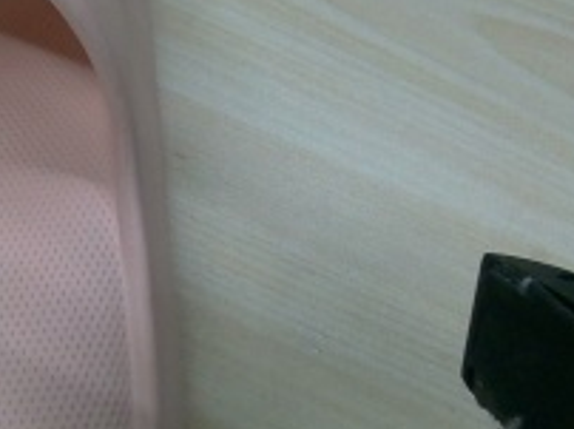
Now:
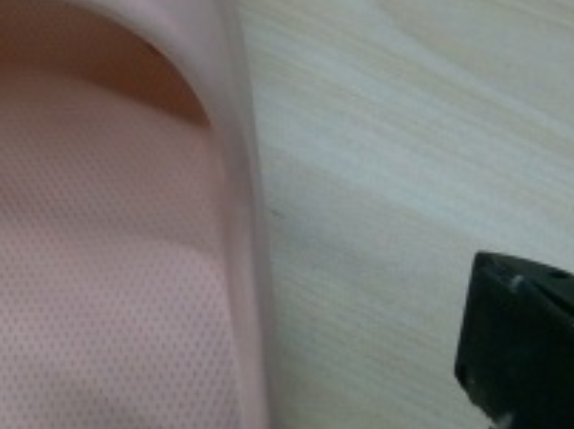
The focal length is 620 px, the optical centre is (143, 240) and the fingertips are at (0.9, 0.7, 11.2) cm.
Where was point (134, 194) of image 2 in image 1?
[37, 137]
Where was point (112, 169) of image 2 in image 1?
[16, 113]
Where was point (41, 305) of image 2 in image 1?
out of view
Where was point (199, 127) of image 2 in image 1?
[93, 76]
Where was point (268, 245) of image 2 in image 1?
[168, 186]
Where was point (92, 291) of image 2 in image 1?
out of view
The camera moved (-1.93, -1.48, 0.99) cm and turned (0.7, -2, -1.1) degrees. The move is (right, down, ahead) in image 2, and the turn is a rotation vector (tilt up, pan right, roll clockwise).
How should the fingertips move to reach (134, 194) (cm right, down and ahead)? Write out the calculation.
In image 1: (37, 137)
Lens distortion: small
Without the rotation = (37, 137) rotated by (-0.7, 2, 1.1) degrees = (61, 143)
Shift in x = 61 - 134 = -73 px
Pixels from centre = 61 - 143 = -82 px
Depth = (focal length · move right - pixels from centre · move ahead) / shift = (620 · (-1.93) - (-82) · 0.99) / (-73) = (-1196.6 - (-81.18)) / (-73) = -1115.42 / (-73) = 15.3 cm
Right of the camera = (x - centre x) · depth / focal length = (134 - 143) · 15.3 / 620 = -0.2 cm
Down from the camera = (y - centre y) · depth / focal length = (194 - 240) · 15.3 / 620 = -1.1 cm
From the fingertips = (right, down, depth) - fingertips = (-0.2, -1.1, 15.3) - (0.9, 0.7, 11.2) = (-1.1, -1.8, 4.1) cm
Is that point where the fingertips would close? no
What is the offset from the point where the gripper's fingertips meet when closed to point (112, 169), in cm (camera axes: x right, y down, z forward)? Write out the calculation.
In image 1: (16, 113)
Lens distortion: small
Without the rotation = (16, 113) rotated by (-0.7, 2, 1.1) degrees = (41, 119)
Shift in x = 41 - 112 = -71 px
Pixels from centre = 41 - 143 = -102 px
Depth = (focal length · move right - pixels from centre · move ahead) / shift = (620 · (-1.93) - (-102) · 0.99) / (-71) = (-1196.6 - (-100.98)) / (-71) = -1095.62 / (-71) = 15.4 cm
Right of the camera = (x - centre x) · depth / focal length = (112 - 143) · 15.4 / 620 = -0.8 cm
Down from the camera = (y - centre y) · depth / focal length = (169 - 240) · 15.4 / 620 = -1.8 cm
From the fingertips = (right, down, depth) - fingertips = (-0.8, -1.8, 15.4) - (0.9, 0.7, 11.2) = (-1.7, -2.5, 4.2) cm
Is that point where the fingertips would close? no
